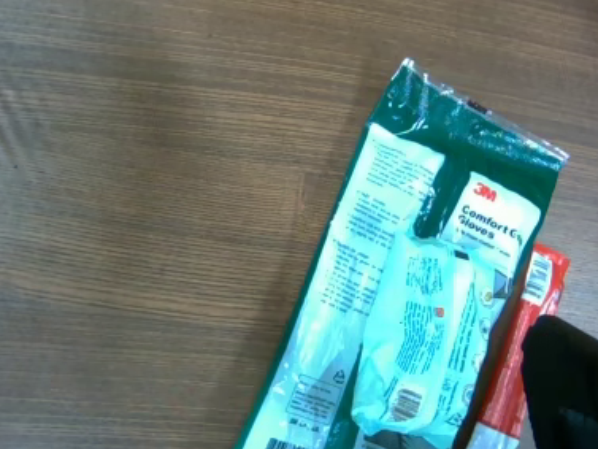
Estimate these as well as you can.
Suppose you stand behind the camera facing the same way. Which shoulder, left or right, is the package located at column 441, row 149 farther from?
Answer:
left
If one sentence says the package located at column 441, row 149 is not left of centre and another says the package located at column 441, row 149 is not right of centre, which sentence is correct, the first or the second?
Answer:
the first
